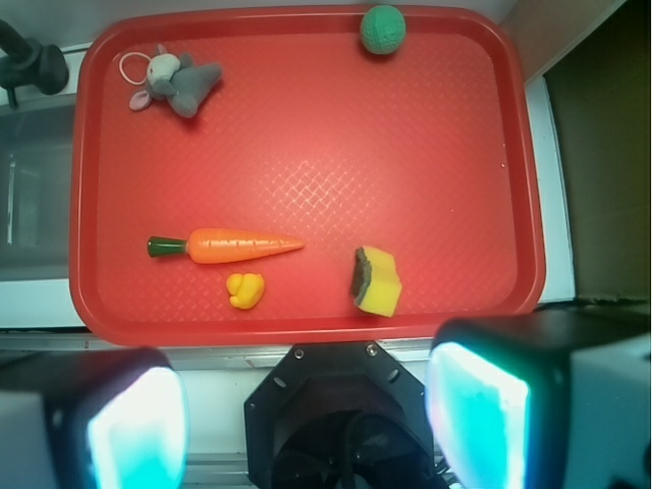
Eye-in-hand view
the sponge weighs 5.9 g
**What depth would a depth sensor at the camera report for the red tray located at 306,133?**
approximately 30 cm

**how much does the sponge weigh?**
5.9 g

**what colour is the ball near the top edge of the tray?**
the ball is green.

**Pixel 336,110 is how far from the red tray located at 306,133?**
approximately 4 cm

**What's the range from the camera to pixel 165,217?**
approximately 29 cm

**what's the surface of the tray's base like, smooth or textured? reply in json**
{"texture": "textured with a fine raised pattern"}

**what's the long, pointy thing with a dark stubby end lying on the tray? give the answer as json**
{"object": "toy carrot"}

